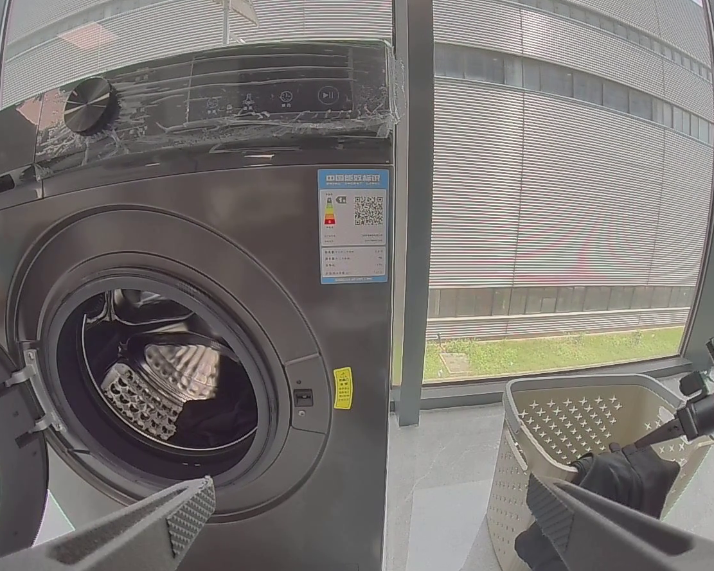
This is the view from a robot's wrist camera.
I want to know how far pixel 646,198 is from the camera. Looks like 100.9 cm.
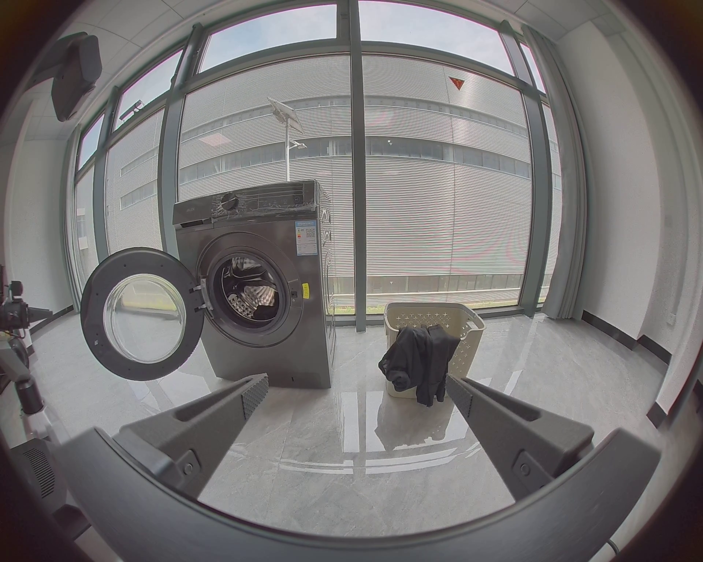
I want to know how far pixel 290,441 is from the camera. Looks like 53.5 cm.
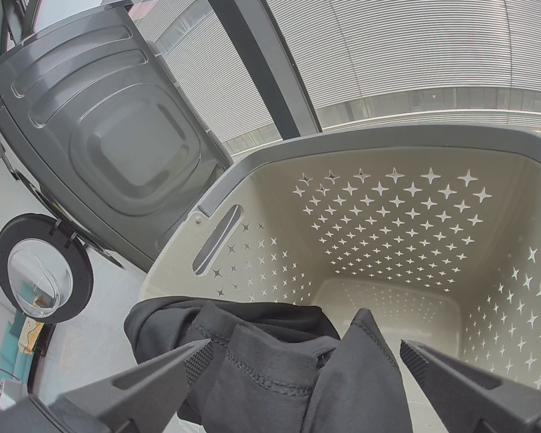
I want to know how far pixel 146,181 is from the camera. Looks like 41.1 cm.
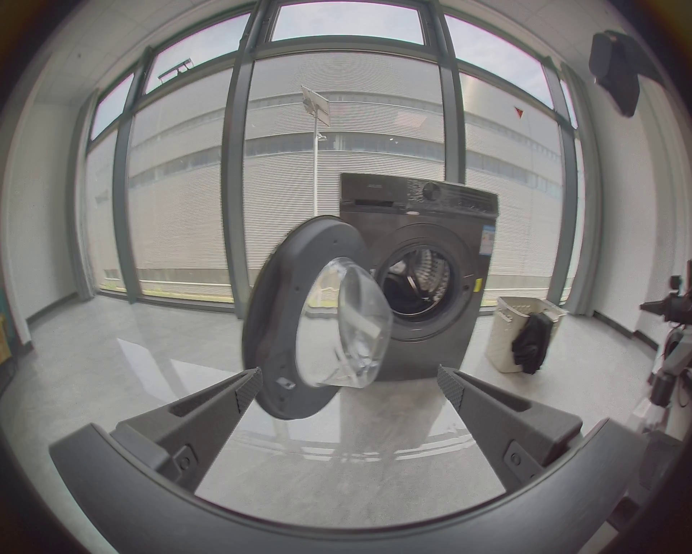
I want to know how far pixel 202,191 is from the camera. Looks like 112.4 cm.
